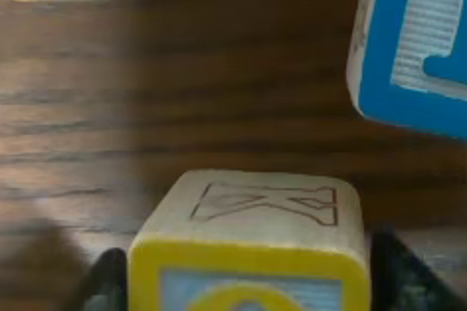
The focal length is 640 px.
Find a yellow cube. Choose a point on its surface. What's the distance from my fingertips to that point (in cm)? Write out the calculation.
Where the fingertips would meet: at (229, 298), depth ≈ 9.5 cm
Yellow cube: at (248, 280), depth ≈ 7.8 cm
Forward = object depth - fingertip depth = 7.8 - 9.5 = -1.7 cm
Right of the fingertips ≈ 0.2 cm
Down from the fingertips ≈ -0.8 cm
Distance = sqrt(forward^2 + right^2 + down^2) = sqrt((-1.7)^2 + 0.2^2 + (-0.8)^2) = 1.9 cm
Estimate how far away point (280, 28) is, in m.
0.105
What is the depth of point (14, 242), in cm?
11.6
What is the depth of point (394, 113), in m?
0.074
